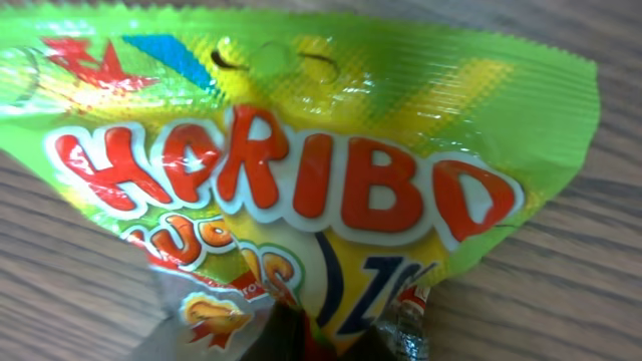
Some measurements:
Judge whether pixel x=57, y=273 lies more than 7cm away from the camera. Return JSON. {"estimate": true}
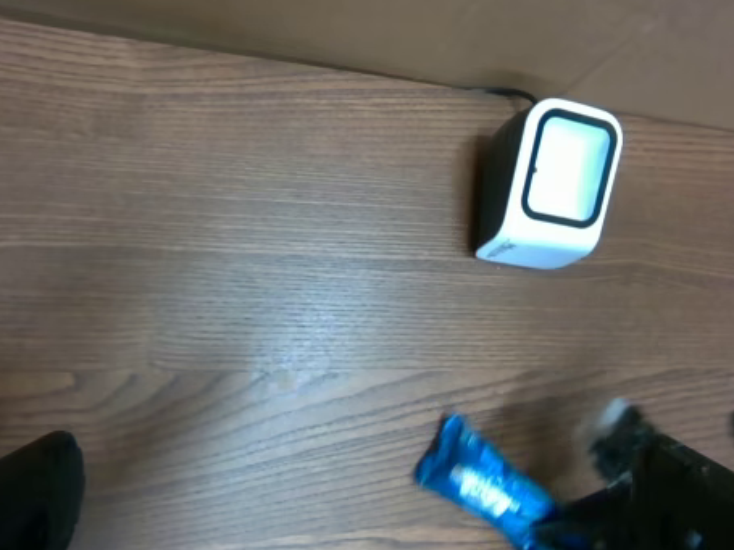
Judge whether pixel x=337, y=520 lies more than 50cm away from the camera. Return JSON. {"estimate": false}
